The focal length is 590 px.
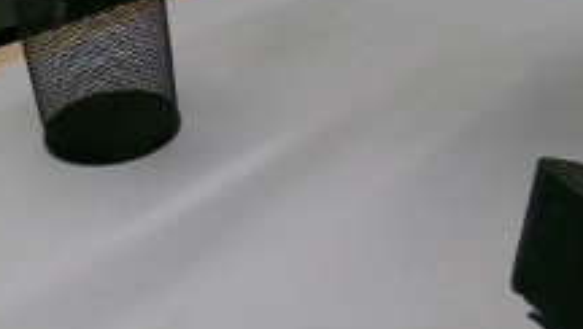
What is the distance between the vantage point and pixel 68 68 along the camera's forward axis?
284 mm

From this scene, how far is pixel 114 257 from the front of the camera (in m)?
0.251

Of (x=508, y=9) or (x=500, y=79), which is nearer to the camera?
(x=500, y=79)

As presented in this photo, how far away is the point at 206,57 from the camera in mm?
441

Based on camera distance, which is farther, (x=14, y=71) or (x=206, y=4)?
(x=206, y=4)

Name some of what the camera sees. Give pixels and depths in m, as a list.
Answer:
- cup [95,55]: 0.283 m

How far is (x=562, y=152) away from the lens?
1.082 ft

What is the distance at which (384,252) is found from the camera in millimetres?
259

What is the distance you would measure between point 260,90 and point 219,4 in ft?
0.636

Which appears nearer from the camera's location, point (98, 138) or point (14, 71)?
point (98, 138)

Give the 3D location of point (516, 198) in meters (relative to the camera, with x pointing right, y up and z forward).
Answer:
(0.103, -0.016, 0.295)

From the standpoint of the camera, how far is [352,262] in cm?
25.3

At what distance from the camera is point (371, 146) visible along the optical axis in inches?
13.12

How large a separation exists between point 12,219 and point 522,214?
0.786 ft

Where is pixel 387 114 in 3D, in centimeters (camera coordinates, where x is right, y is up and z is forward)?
(5.5, 3.0, 36.3)

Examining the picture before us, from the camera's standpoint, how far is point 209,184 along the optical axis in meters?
0.299

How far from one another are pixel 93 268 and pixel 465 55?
310 millimetres

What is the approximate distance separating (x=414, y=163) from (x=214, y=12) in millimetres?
285
